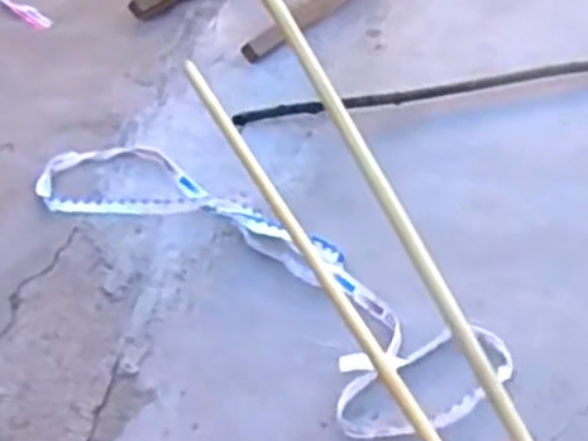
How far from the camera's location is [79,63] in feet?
4.567

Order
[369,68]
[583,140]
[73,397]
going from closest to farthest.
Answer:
[73,397] → [583,140] → [369,68]

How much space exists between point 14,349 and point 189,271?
0.203 metres

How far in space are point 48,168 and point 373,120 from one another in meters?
0.418

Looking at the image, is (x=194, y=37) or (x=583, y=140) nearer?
(x=583, y=140)

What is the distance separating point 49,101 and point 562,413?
2.691 feet

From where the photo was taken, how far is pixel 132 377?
98.2 centimetres

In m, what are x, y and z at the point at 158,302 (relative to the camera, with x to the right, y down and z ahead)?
(-0.148, 0.089, 1.048)

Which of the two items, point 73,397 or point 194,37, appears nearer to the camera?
point 73,397

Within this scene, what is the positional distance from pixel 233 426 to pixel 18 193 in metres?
0.446

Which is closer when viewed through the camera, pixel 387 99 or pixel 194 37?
pixel 387 99

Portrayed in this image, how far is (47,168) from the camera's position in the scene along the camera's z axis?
1.207 m

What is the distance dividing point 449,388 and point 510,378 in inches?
2.31

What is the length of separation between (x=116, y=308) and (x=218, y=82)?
404 mm

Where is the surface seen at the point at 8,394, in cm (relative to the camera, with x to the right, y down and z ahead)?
(-28.6, 17.4, 96.9)

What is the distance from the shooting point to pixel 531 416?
892 millimetres

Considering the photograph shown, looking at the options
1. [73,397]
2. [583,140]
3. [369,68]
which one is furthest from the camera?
[369,68]

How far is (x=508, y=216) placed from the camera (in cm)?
105.4

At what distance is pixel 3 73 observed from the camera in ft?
4.564

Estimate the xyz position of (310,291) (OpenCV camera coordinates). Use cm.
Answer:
(1.8, 7.6, 103.6)

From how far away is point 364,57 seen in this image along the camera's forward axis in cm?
132.5

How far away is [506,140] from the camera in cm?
115.5

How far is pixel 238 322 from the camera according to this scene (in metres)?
1.022
